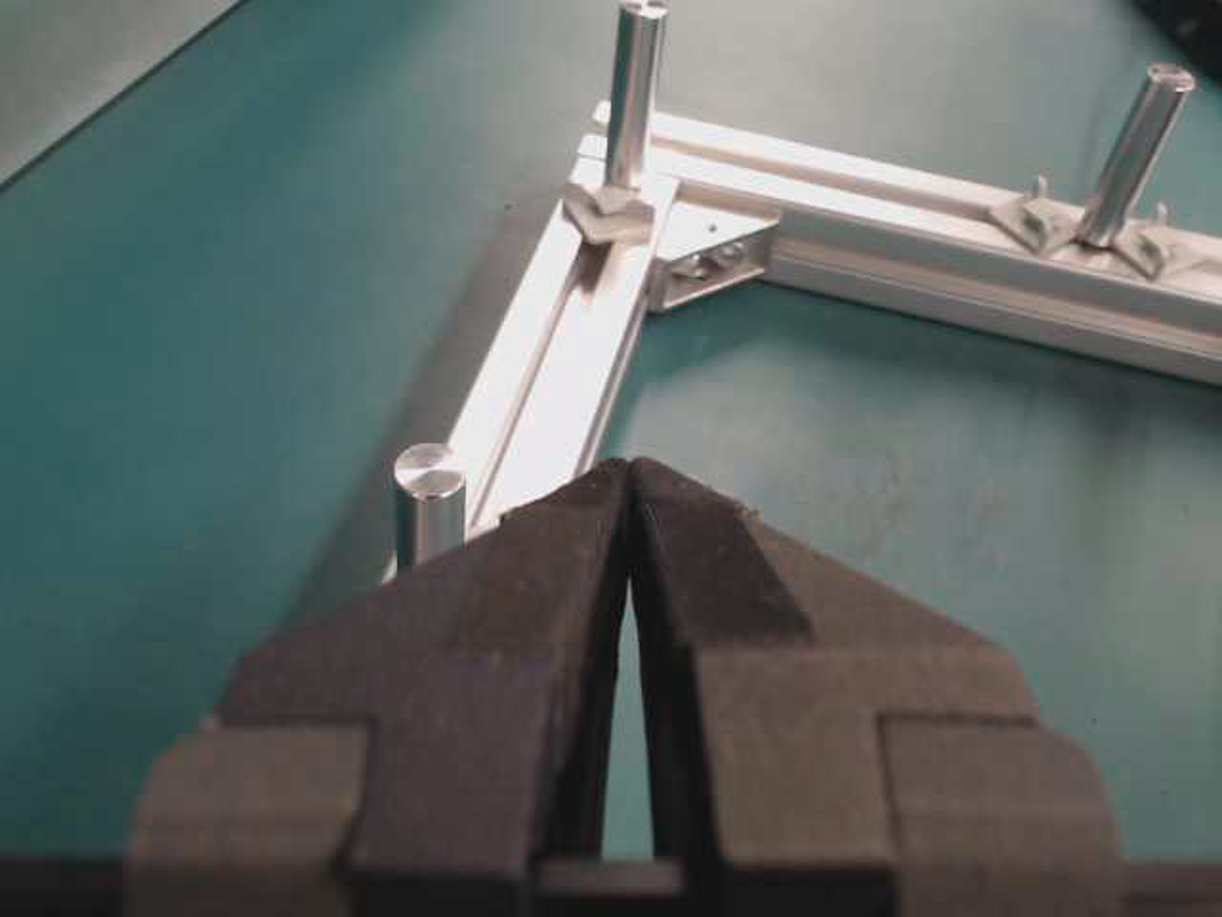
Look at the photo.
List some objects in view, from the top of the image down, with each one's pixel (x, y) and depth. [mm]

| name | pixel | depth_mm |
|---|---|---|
| silver metal cylinder | [640, 29] | 318 |
| silver metal cylinder | [1156, 109] | 320 |
| silver metal cylinder | [430, 484] | 194 |

